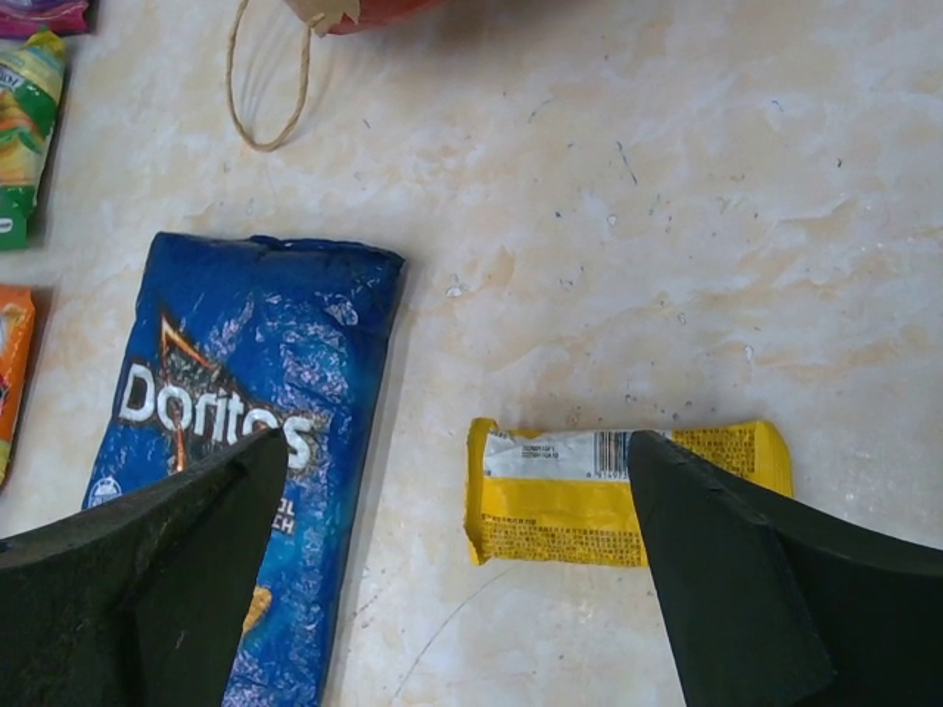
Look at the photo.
Operator: camera to the bag near (260, 332) distance pls
Reply in plain English.
Robot: It's roughly 29.0 cm from the lens.
Operator: Along the line the hand is pointing, how far ahead of the fingertips does the yellow packet lie? Reply in plain English.
Robot: 3.0 cm in the pointing direction.
Operator: How far does the bag near (260, 332) sit to either side of the jaws? Reply in plain English.
Robot: Probably 10.2 cm to the left.
Operator: How far left/right must the TCP travel to sit in line with the yellow packet? Reply in plain English.
Robot: That's 3.6 cm to the right.
